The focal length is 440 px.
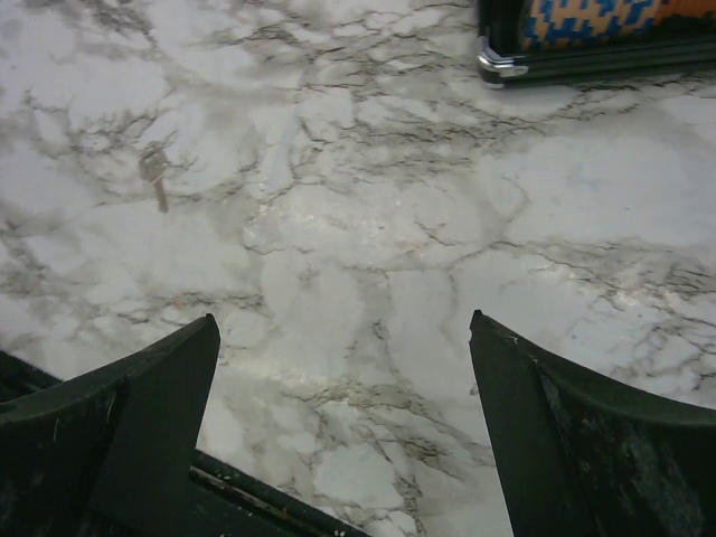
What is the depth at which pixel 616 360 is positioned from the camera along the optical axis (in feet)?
0.81

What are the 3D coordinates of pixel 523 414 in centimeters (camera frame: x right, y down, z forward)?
(3.8, 3.4, 10.2)

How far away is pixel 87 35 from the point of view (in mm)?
381

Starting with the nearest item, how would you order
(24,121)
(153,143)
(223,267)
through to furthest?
(223,267) < (153,143) < (24,121)

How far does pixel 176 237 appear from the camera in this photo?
13.17 inches

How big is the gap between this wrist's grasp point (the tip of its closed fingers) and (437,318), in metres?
0.14

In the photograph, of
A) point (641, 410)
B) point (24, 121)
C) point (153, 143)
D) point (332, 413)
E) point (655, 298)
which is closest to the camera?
point (641, 410)

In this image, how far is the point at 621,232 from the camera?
0.25 m

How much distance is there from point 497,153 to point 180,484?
246 millimetres

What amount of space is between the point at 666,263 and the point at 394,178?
6.58 inches

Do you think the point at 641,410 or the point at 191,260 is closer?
the point at 641,410

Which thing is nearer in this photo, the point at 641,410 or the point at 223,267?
the point at 641,410

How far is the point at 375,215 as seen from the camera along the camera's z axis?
11.55 inches

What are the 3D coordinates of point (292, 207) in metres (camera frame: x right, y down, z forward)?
(-0.048, -0.045, 0.310)

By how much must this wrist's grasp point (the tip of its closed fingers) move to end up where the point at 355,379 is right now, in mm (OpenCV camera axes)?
(2, 51, 137)

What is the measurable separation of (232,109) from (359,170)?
116 mm

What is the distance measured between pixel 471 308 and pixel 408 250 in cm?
5.4

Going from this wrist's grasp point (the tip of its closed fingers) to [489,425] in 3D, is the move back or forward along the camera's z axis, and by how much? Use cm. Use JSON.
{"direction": "back", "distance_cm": 1.9}

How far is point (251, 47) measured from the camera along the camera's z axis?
1.094 ft

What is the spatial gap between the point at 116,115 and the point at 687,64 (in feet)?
1.32

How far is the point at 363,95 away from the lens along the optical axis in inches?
11.99

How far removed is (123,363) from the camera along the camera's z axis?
0.10m

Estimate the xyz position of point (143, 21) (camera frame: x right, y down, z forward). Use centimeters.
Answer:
(-18.3, -21.0, 36.5)

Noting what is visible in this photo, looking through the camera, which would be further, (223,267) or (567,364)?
(223,267)

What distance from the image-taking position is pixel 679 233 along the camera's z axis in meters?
0.24

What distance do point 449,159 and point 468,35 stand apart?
0.09m

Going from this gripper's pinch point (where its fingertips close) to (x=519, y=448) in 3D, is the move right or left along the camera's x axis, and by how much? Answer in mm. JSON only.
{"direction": "right", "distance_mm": 44}
